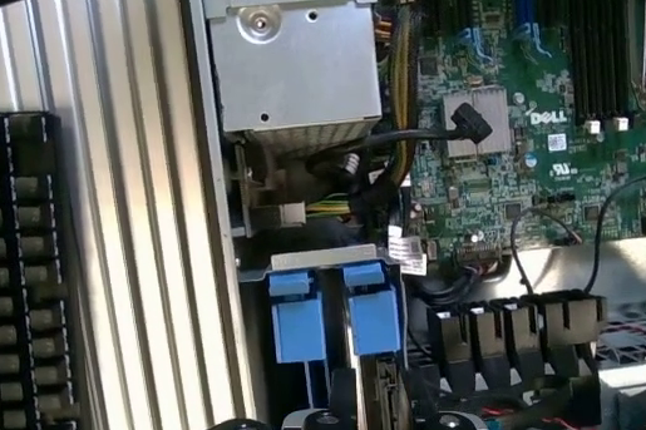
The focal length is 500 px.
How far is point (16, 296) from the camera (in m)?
0.327
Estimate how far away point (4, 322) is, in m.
0.328
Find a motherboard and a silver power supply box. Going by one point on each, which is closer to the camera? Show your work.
Motherboard: pixel (593, 52), depth: about 34.3 cm
Silver power supply box: pixel (286, 4), depth: about 18.8 cm
Comparison: 18.8 < 34.3
Closer: silver power supply box
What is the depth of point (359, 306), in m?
0.213
